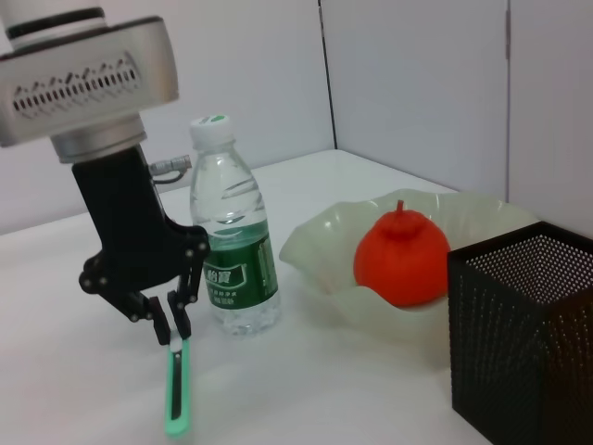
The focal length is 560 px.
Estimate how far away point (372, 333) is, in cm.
44.7
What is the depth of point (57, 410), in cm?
41.3
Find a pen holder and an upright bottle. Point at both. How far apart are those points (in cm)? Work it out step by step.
Pen holder: pixel (519, 343), depth ≈ 27.9 cm
Upright bottle: pixel (232, 241), depth ≈ 43.4 cm
Offset in the image plane ≈ 16.8 cm
Depth offset = 43.4 - 27.9 = 15.5 cm
Total distance = sqrt(offset in the image plane^2 + depth offset^2) = sqrt(16.8^2 + 15.5^2) = 22.9 cm
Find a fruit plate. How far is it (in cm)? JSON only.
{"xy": [314, 243], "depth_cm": 52.3}
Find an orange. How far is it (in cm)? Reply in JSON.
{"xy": [403, 253], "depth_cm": 46.0}
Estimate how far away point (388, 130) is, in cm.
81.8
